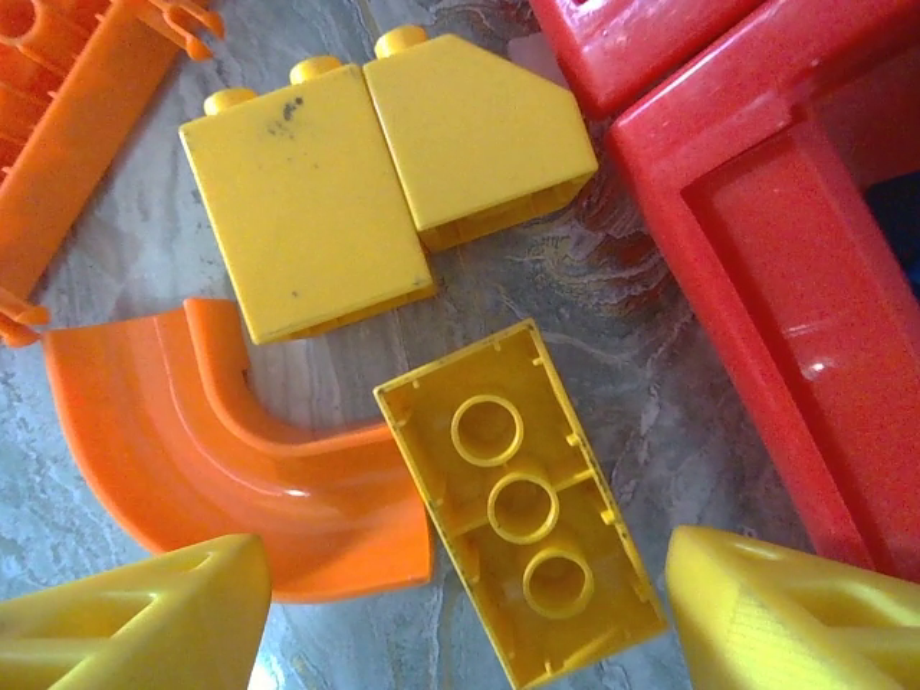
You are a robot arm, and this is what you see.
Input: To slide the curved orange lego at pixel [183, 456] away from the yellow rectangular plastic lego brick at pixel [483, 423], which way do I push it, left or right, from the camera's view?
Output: Left
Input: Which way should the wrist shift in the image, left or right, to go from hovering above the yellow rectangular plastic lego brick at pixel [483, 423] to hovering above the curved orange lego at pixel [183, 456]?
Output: Left
